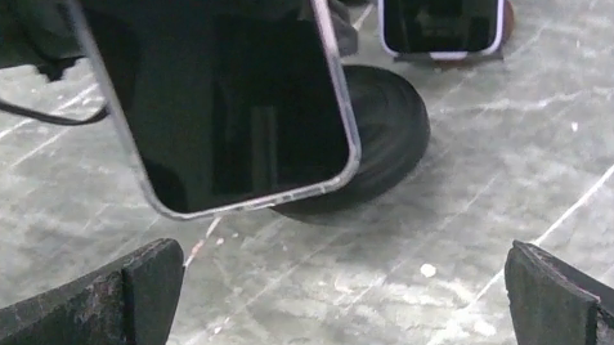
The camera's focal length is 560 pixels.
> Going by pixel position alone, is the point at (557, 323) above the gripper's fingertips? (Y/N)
N
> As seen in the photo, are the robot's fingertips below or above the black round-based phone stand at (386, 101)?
below
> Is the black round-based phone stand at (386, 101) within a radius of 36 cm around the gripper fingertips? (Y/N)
Y
